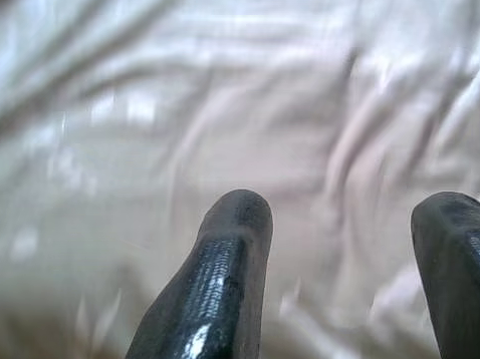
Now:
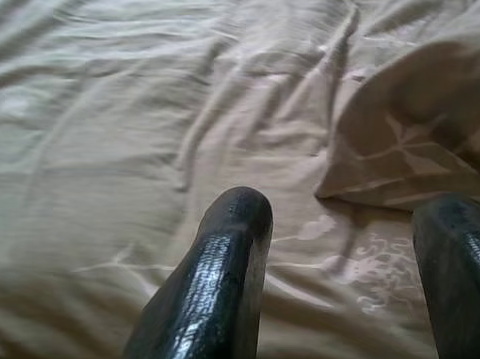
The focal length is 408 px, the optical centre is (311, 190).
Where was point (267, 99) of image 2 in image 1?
[421, 123]
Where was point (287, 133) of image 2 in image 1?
[449, 167]
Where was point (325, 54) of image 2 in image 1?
[478, 72]
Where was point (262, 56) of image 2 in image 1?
[406, 69]
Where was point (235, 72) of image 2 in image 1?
[379, 86]
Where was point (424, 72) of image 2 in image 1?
out of view
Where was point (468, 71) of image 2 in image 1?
out of view
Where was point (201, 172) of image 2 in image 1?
[358, 205]
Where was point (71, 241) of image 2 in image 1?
hidden
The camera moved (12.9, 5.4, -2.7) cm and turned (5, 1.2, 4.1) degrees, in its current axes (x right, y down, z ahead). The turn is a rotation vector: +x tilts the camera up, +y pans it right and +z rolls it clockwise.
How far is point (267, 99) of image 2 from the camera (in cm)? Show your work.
Match in image 1: (421, 123)
Lens distortion: small
With the camera's turn undone = (421, 123) rotated by (-5, -1.2, -4.1) degrees = (407, 152)
Shift in x = 407 - 267 = 140 px
Pixels from centre = 407 - 311 = 96 px
Depth = (focal length * move right - pixels from centre * move ahead) / shift = (408 * 12.9 - 96 * (-2.7)) / 140 = (5263.2 - (-259.2)) / 140 = 5522.4 / 140 = 39.4 cm
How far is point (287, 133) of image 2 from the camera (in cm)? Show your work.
Match in image 1: (449, 167)
Lens distortion: small
With the camera's turn undone = (449, 167) rotated by (-5, -1.2, -4.1) degrees = (439, 193)
Shift in x = 439 - 287 = 152 px
Pixels from centre = 439 - 311 = 128 px
Depth = (focal length * move right - pixels from centre * move ahead) / shift = (408 * 12.9 - 128 * (-2.7)) / 152 = (5263.2 - (-345.6)) / 152 = 5608.8 / 152 = 36.9 cm
